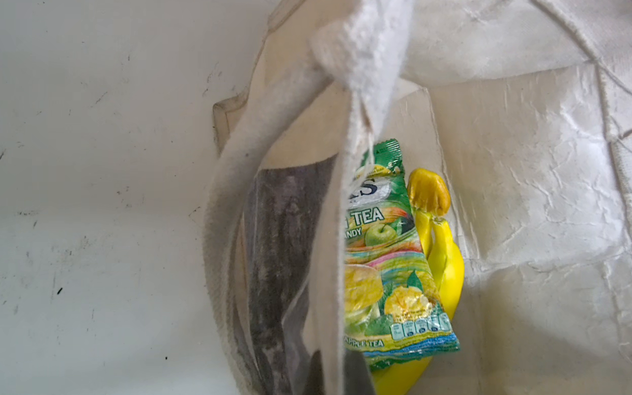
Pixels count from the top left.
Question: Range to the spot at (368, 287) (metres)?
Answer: That's 0.222 m.

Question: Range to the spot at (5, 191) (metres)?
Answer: That's 0.275 m.

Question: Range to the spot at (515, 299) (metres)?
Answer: That's 0.277 m.

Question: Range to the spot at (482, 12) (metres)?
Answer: That's 0.154 m.

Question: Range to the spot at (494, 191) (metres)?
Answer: That's 0.265 m.

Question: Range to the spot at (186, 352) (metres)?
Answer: That's 0.290 m.

